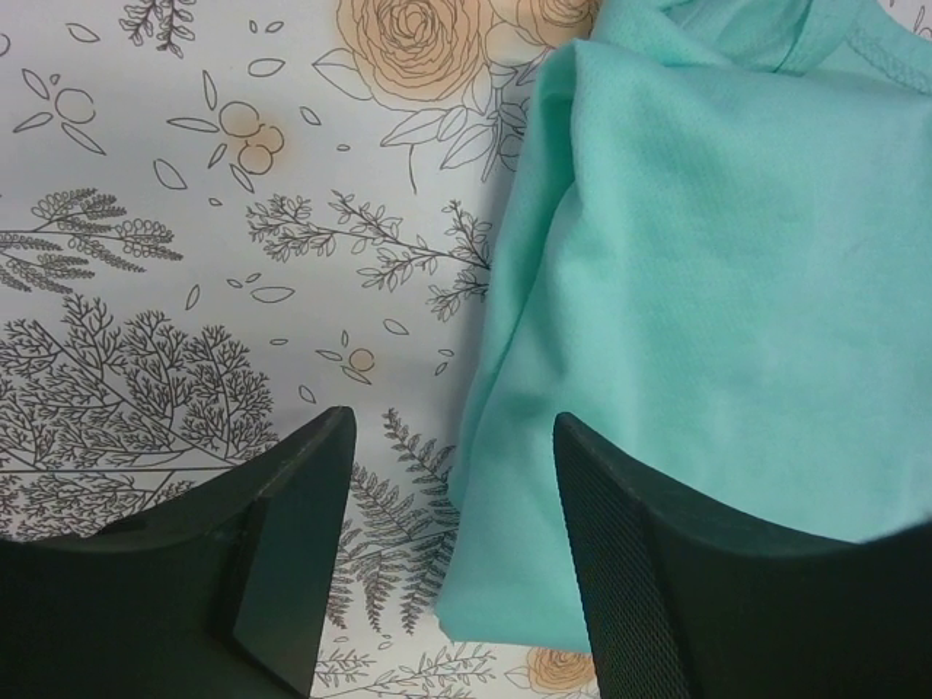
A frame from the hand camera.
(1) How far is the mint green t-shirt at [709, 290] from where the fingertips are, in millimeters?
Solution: 84 millimeters.
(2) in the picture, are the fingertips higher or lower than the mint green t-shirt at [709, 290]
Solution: Lower.
